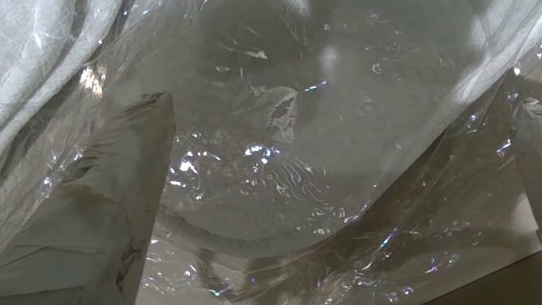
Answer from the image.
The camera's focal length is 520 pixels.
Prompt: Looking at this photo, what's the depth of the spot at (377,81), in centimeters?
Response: The depth is 13.8 centimeters.

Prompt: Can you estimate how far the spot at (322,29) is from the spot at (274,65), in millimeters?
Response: It comes to 16 millimeters.

